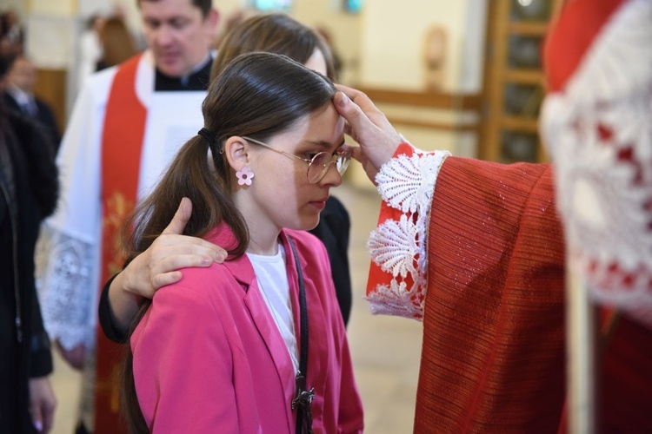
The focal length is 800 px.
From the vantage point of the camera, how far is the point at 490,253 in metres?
1.46

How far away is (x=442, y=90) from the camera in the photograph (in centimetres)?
932

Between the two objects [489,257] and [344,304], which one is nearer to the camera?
[489,257]

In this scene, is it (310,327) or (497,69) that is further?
(497,69)

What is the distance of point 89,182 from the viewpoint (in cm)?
262

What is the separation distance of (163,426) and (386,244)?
1.80ft

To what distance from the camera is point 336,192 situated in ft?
32.9

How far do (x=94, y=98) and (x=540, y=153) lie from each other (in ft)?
24.3

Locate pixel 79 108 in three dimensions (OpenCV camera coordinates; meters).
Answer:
(-0.83, -0.37, 2.70)

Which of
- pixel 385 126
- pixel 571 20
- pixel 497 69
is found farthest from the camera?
pixel 497 69

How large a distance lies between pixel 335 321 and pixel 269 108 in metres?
0.49

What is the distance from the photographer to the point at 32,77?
5746 millimetres

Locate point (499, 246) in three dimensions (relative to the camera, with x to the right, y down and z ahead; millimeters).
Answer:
(314, 53, 1456)

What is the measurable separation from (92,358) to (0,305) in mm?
760

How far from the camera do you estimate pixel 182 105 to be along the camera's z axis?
8.52 feet

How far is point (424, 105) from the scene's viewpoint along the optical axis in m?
9.36

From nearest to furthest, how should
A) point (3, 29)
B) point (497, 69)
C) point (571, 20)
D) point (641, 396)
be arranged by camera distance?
point (571, 20) → point (641, 396) → point (3, 29) → point (497, 69)

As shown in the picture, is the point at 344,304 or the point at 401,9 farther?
the point at 401,9

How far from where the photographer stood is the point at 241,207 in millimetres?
1558

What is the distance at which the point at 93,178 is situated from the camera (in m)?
2.62

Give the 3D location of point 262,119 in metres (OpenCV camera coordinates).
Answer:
(-0.12, -0.18, 1.50)

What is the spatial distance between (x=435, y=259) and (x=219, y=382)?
0.47m

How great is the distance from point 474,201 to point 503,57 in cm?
820
